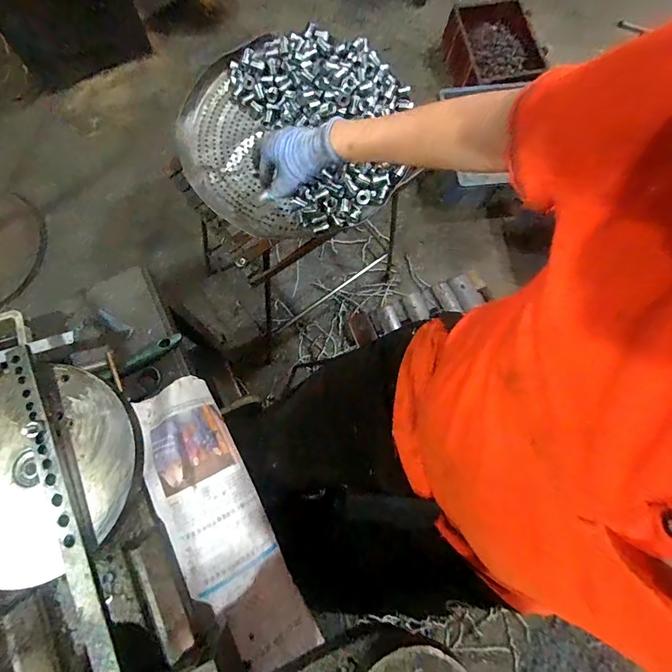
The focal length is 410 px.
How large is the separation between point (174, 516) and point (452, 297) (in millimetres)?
517

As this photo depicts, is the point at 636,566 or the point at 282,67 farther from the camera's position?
the point at 282,67

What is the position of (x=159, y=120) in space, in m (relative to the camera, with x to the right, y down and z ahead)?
(-0.707, -0.861, 1.500)

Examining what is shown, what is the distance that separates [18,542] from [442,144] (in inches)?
21.39

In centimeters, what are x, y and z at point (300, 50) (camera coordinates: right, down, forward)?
(-6.3, -48.4, 65.2)

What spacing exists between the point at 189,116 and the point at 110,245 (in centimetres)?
79.9

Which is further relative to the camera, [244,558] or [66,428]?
[244,558]

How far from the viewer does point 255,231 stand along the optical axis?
0.624 metres

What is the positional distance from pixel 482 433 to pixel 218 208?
19.37 inches

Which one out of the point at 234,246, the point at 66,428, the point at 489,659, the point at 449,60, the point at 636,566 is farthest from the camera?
the point at 449,60

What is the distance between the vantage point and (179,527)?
0.452 meters

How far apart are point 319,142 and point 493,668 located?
1346mm

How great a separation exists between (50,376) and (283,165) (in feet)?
1.160

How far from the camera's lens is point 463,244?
4.530 feet

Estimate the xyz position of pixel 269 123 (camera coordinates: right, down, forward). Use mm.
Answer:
(-119, -372, 675)

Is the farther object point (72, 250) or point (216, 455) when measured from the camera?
point (72, 250)

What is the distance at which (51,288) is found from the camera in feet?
3.918

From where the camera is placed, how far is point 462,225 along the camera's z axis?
1.383 metres

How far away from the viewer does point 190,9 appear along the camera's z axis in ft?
4.551

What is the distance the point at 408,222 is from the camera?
1.400m

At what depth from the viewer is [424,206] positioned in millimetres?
1381

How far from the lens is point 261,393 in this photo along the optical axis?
1215mm

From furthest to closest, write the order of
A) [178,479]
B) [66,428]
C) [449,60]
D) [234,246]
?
[449,60], [234,246], [178,479], [66,428]
